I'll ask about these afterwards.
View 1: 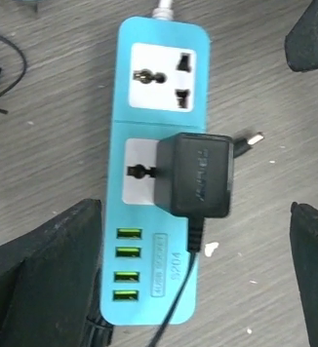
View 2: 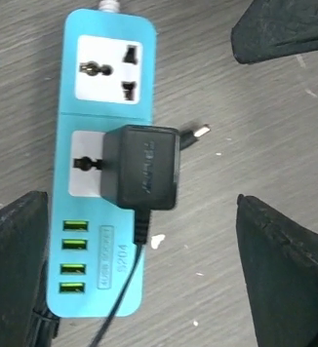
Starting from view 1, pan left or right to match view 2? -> Right.
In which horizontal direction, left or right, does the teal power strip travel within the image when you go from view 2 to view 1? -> Right.
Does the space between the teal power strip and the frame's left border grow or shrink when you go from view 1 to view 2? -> Shrink.
